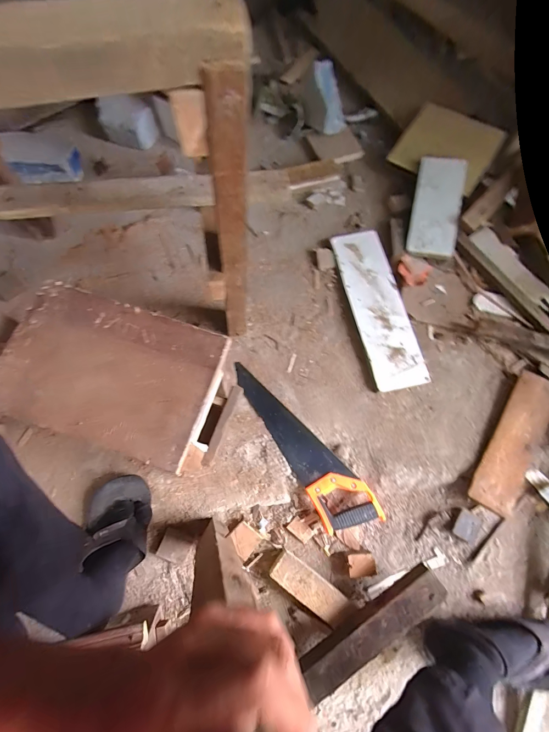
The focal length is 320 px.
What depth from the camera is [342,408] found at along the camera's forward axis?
0.70 metres

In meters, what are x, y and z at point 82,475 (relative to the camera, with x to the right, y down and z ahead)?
(-0.393, 0.226, 0.609)

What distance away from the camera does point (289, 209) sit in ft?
2.87

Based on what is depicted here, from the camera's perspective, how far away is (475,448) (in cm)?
68.6

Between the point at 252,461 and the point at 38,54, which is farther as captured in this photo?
the point at 252,461

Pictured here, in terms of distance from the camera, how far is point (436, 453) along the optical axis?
68.0cm

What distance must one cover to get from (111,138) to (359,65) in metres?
0.83

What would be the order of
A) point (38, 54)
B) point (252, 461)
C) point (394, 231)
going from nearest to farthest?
point (38, 54)
point (252, 461)
point (394, 231)

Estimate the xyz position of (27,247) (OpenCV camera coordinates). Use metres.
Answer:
(-0.627, -0.293, 0.804)

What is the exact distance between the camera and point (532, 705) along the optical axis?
54.1 cm

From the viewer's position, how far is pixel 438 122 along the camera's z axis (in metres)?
0.88

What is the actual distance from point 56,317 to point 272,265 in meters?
0.50

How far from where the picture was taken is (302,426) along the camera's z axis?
26.80 inches

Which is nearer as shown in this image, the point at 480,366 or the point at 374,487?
the point at 374,487

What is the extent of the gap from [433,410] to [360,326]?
0.810 ft

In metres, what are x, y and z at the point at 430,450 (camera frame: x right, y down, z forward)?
(0.330, 0.186, 0.682)

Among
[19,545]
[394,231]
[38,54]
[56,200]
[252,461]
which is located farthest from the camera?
[394,231]

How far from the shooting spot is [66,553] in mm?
415

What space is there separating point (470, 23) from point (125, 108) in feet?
3.21

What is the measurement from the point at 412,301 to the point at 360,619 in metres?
0.68

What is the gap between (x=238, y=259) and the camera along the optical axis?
49.2cm

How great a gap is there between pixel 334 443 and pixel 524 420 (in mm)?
403

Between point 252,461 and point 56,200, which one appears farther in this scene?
point 252,461
